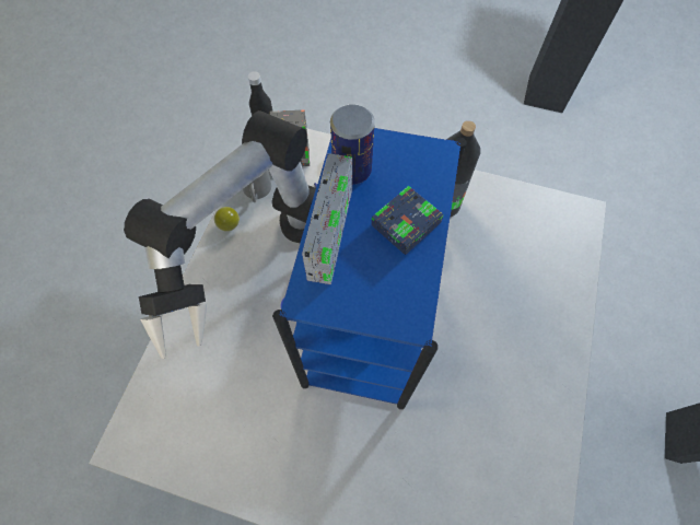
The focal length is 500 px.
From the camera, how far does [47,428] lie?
179.5 cm

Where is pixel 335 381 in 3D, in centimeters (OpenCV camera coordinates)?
(-3.4, 27.0, 114.0)

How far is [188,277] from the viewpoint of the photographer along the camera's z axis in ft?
4.16

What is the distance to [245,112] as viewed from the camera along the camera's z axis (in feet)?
8.00

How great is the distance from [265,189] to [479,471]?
0.86 m

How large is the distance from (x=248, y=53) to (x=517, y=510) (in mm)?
2417

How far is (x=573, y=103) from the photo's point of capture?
8.082 feet

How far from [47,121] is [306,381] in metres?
2.12

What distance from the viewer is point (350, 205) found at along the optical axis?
0.81m

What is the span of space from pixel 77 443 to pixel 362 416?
1.23 m

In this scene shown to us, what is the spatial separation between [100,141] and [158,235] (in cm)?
175.7

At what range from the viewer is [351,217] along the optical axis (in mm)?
803

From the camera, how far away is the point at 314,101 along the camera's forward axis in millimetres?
2470

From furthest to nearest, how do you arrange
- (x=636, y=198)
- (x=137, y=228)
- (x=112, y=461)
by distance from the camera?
1. (x=636, y=198)
2. (x=112, y=461)
3. (x=137, y=228)

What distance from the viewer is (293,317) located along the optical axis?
72.9 centimetres

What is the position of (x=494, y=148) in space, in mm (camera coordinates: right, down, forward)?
(679, -535, 2343)

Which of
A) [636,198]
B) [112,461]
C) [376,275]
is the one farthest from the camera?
[636,198]

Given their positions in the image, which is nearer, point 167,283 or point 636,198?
point 167,283

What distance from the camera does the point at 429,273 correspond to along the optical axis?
759mm

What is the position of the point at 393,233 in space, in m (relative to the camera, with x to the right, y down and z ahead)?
(0.066, -0.044, 0.760)

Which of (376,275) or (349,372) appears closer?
(376,275)

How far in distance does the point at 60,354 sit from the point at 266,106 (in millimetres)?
1309

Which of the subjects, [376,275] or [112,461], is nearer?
[376,275]
